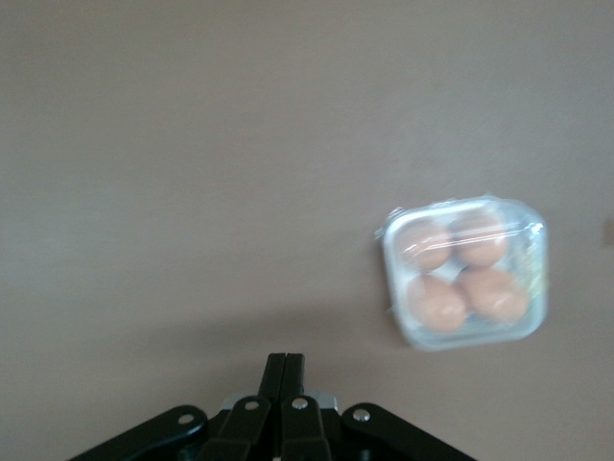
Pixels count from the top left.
The orange-brown egg seen at x=425, y=240 — depth?
Answer: 279 mm
How much is the width of the orange-brown egg seen at x=425, y=240?
Answer: 40 mm
